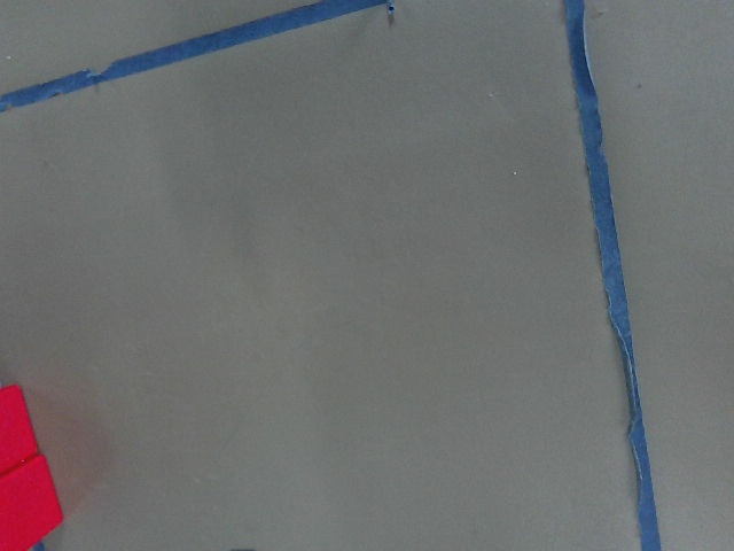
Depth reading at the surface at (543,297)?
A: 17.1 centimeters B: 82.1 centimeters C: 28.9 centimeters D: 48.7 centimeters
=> C: 28.9 centimeters
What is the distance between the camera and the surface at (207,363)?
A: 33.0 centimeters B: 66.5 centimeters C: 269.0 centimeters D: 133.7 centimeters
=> A: 33.0 centimeters
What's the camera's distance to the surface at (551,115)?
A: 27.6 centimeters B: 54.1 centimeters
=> A: 27.6 centimeters
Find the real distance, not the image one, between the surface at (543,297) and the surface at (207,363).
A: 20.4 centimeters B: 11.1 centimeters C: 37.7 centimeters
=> A: 20.4 centimeters
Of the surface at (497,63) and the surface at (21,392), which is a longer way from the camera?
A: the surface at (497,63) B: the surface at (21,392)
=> B: the surface at (21,392)
